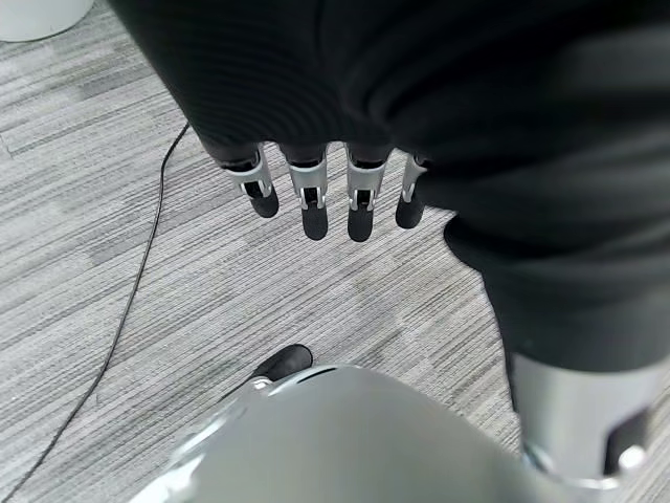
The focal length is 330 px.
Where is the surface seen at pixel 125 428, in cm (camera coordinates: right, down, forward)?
(-34.2, 25.2, 52.7)

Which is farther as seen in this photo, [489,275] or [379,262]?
[379,262]

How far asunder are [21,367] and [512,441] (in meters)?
0.871

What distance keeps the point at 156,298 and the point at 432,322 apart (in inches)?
19.67

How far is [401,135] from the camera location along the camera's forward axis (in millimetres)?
66

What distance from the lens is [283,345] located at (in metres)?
0.582

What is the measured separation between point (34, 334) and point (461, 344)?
74.7cm

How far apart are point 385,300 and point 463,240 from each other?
559 millimetres

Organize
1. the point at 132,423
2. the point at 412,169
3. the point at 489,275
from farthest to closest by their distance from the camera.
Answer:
the point at 132,423 > the point at 412,169 > the point at 489,275

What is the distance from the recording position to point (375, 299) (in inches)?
24.34

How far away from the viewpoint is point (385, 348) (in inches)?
23.81

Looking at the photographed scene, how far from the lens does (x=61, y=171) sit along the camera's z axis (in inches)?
24.02

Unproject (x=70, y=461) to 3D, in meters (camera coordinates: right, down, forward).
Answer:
(-0.414, 0.294, 0.505)

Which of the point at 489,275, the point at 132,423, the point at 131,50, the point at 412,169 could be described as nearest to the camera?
the point at 489,275

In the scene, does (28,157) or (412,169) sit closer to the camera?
(412,169)

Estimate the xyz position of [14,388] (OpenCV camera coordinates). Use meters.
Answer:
(-0.519, 0.188, 0.522)

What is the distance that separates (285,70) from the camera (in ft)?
0.210

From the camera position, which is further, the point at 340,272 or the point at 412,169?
the point at 340,272

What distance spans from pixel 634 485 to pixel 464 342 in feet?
1.696

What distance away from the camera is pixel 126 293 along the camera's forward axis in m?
0.586

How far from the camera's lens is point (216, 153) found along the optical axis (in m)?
0.102

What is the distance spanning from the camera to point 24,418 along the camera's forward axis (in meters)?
0.516

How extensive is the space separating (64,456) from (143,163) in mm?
513
